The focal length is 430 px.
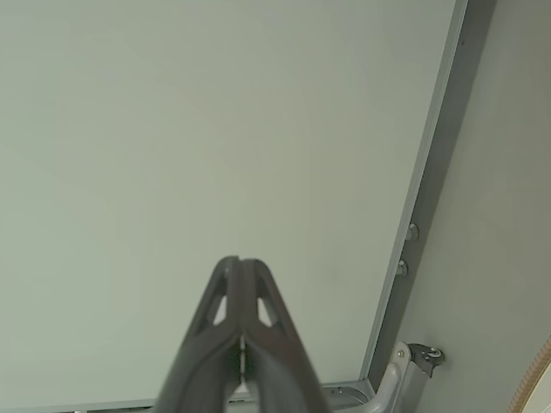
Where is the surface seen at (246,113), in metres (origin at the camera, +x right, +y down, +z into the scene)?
(-0.047, -0.147, 0.691)

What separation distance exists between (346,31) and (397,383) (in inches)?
26.01

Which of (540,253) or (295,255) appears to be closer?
(540,253)

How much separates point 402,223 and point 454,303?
0.564 ft

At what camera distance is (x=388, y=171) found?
785 mm

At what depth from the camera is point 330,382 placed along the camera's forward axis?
1017 millimetres

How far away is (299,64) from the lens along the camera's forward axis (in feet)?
2.207

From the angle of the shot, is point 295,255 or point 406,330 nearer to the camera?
point 295,255

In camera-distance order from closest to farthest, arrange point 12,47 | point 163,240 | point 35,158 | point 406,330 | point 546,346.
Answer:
point 546,346
point 12,47
point 35,158
point 163,240
point 406,330

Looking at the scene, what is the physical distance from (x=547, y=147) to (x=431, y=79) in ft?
0.661

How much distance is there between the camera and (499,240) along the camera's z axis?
0.702 m

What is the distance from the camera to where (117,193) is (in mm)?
707

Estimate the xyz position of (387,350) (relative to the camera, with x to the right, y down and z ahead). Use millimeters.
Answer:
(262, 340, 1018)

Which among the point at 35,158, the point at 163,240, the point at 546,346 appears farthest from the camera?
the point at 163,240

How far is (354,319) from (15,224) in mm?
699

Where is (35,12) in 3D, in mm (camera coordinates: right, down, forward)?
(-331, -270, 570)

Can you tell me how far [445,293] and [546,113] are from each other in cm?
36.2

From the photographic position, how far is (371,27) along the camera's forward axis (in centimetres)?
66.9

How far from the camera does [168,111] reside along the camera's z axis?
0.666 metres

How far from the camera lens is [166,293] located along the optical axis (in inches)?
32.11

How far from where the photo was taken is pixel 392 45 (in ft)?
2.252

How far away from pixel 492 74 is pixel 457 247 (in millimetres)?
292

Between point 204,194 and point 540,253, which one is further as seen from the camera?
point 204,194
